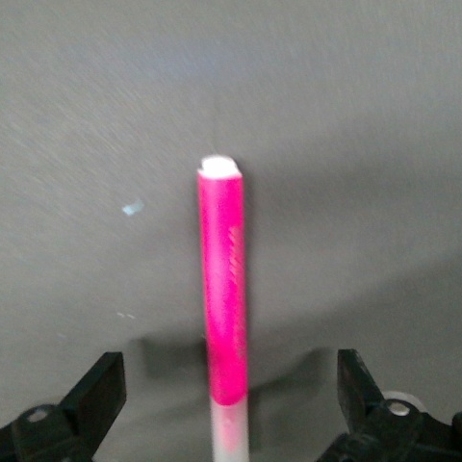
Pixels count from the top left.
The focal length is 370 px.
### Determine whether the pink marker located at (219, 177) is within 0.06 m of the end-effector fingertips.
no

